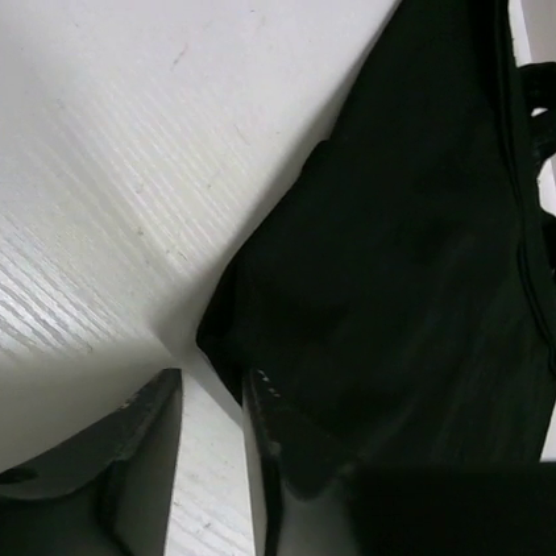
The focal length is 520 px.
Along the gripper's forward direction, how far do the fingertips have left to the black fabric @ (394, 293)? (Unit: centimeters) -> 8.1cm
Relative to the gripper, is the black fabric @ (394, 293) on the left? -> no
